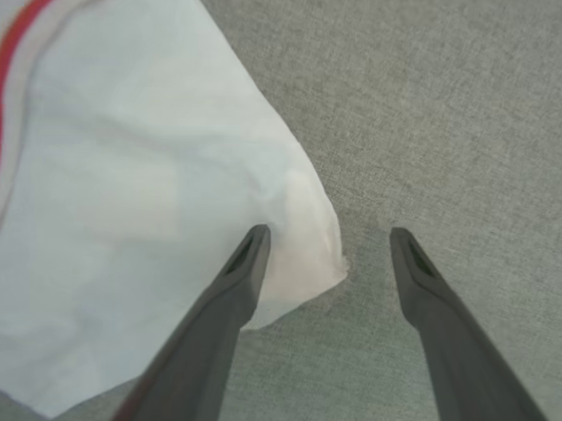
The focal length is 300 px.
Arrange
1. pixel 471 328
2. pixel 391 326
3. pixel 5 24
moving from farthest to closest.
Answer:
pixel 391 326 → pixel 5 24 → pixel 471 328

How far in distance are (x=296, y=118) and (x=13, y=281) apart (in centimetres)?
11.2

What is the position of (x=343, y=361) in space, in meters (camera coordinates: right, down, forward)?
(0.027, 0.065, 0.127)

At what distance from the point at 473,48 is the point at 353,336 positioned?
12.8 cm

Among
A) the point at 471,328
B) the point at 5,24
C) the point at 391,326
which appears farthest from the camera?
the point at 391,326

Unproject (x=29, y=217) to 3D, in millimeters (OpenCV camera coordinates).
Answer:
(-83, 2, 108)

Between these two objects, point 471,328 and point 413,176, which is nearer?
point 471,328

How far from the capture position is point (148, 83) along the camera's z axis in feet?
0.334

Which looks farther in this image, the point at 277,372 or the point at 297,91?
the point at 277,372

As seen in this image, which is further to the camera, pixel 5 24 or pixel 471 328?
pixel 5 24

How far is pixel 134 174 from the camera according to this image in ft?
0.353

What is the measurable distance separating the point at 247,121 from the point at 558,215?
0.145 meters

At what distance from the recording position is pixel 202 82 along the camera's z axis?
103 millimetres

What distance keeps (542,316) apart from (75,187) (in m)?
0.205

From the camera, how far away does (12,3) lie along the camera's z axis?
0.096m

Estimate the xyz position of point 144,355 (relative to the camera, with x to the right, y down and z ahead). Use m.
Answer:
(-0.051, 0.054, 0.119)

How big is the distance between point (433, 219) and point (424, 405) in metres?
0.090

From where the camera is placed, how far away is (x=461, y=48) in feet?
0.358

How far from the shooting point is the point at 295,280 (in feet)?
0.390

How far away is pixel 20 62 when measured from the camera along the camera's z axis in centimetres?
9.9

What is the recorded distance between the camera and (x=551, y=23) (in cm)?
11.1

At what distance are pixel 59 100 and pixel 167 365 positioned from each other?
8.9 centimetres

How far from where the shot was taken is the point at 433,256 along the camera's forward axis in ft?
0.397
